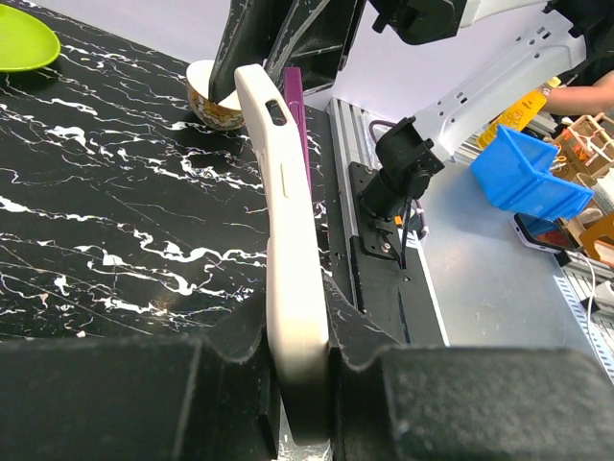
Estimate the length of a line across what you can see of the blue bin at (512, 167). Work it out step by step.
Actual size ≈ 26.4 cm
Edges: (479, 156), (587, 203)
Size in the image = √((587 - 479)² + (203 - 156)²) = 118 px
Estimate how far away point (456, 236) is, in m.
0.677
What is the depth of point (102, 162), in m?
0.443
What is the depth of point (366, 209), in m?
0.587
